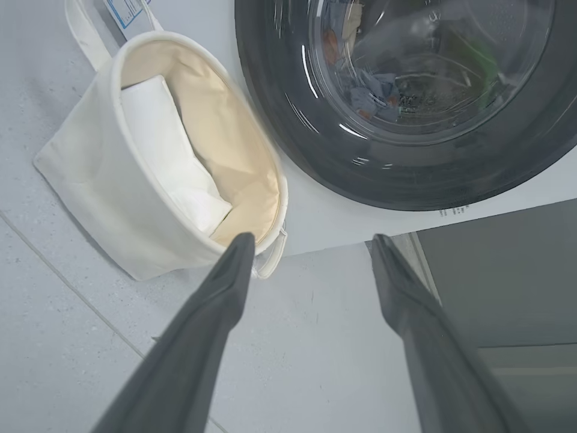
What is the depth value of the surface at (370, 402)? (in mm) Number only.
1041

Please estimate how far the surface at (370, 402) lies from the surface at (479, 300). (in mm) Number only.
1096

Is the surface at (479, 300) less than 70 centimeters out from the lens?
no

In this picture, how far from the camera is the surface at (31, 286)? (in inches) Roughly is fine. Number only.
15

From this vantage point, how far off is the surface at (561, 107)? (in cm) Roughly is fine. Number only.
31

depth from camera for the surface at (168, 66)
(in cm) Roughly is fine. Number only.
44

